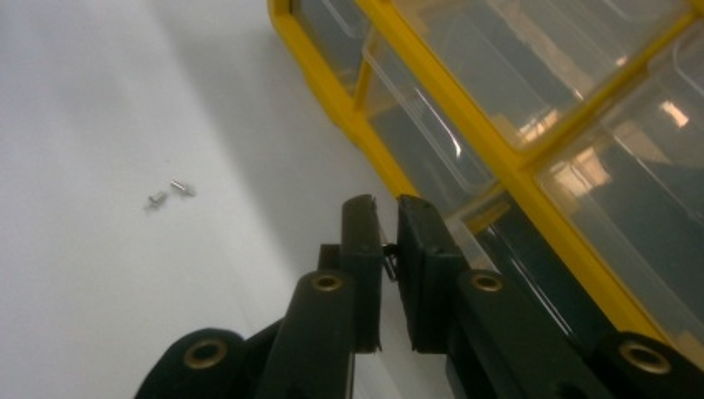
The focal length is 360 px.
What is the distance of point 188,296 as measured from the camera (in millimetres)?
231

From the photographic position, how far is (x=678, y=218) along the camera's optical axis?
12.5cm

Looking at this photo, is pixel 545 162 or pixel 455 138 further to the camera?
pixel 455 138

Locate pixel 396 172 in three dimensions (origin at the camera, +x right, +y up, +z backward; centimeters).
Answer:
(3.3, 2.0, -27.0)

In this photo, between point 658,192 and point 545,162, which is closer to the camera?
point 658,192

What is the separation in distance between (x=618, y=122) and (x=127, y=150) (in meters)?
0.30

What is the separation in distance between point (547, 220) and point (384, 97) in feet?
0.46

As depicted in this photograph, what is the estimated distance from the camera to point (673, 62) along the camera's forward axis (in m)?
0.11

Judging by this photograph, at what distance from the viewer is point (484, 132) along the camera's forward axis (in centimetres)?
17.5

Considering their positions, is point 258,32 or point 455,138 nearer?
point 455,138

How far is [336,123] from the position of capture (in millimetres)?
302

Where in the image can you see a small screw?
[389, 258]

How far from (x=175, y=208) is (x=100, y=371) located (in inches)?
4.19

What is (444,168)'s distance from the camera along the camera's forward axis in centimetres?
23.0

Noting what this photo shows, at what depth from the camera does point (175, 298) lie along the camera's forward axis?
23.0cm

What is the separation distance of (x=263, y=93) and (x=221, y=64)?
0.05 meters

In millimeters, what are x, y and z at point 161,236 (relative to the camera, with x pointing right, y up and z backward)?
(-129, -26, -245)

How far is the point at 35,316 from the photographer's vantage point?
213mm
